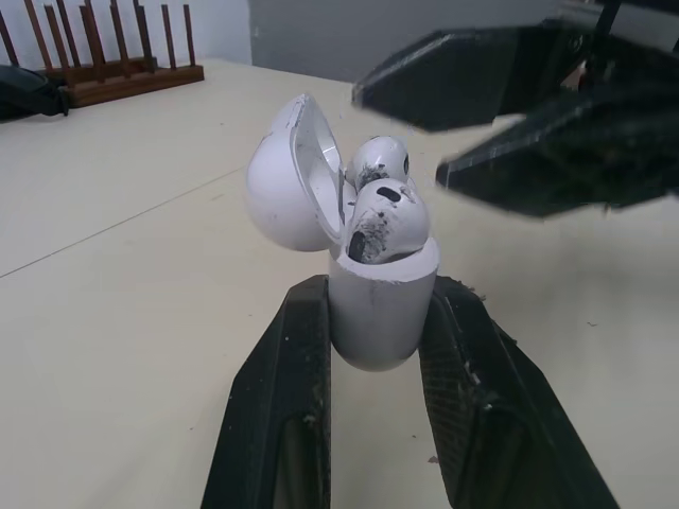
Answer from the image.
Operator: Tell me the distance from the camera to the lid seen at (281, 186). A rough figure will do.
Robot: 7 centimetres
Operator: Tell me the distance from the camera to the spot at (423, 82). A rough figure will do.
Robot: 12 centimetres
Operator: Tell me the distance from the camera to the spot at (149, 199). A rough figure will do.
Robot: 29 centimetres
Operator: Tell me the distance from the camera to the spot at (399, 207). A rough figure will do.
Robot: 7 centimetres
